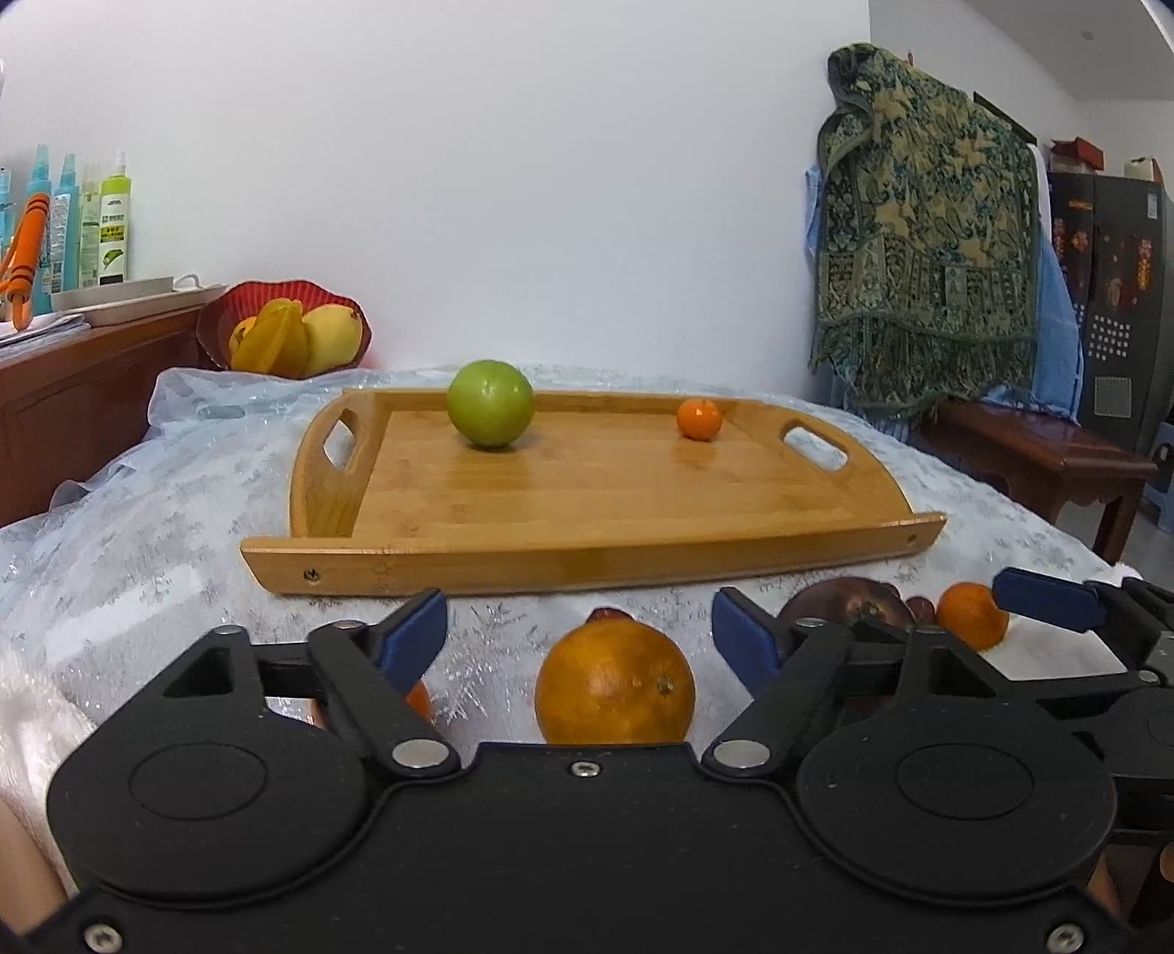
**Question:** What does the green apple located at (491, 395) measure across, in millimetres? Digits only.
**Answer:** 59

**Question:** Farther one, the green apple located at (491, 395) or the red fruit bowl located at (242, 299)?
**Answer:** red fruit bowl

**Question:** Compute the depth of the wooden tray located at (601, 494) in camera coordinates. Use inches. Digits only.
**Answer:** 13.0

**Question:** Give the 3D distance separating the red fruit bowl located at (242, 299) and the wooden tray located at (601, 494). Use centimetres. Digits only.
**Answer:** 58.5

